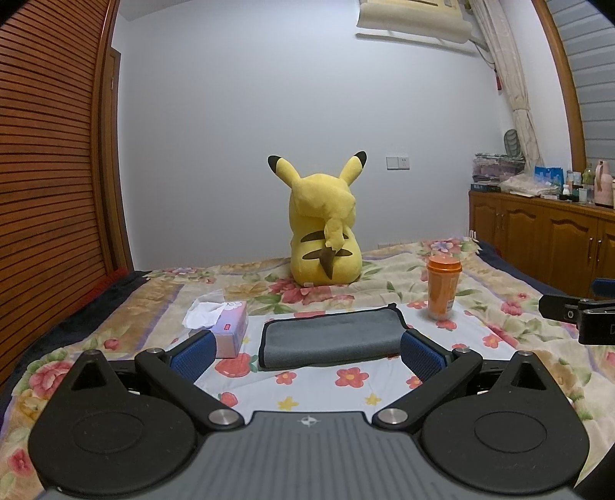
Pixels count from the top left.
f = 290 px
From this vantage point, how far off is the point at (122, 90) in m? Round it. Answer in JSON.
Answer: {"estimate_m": 1.5}
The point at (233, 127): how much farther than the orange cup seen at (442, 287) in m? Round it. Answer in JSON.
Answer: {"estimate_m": 1.1}
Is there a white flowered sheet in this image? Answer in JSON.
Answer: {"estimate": true}
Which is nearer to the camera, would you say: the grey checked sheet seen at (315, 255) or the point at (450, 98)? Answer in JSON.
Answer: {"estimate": null}
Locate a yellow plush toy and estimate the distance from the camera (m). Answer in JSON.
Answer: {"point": [323, 231], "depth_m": 0.9}
